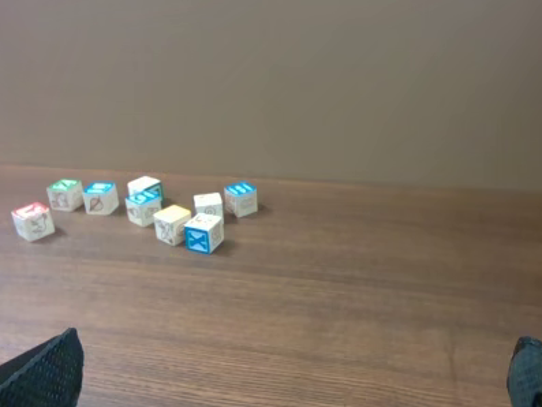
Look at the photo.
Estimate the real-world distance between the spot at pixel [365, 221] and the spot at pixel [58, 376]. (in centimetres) 45.7 centimetres
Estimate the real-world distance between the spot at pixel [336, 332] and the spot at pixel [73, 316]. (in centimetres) 22.5 centimetres
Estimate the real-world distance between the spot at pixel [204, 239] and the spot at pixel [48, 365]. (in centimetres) 38.0 centimetres
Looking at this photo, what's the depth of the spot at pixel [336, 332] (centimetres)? 35.8 centimetres
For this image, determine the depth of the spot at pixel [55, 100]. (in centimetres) 66.0 centimetres
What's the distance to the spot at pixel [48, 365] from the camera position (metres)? 0.085 metres
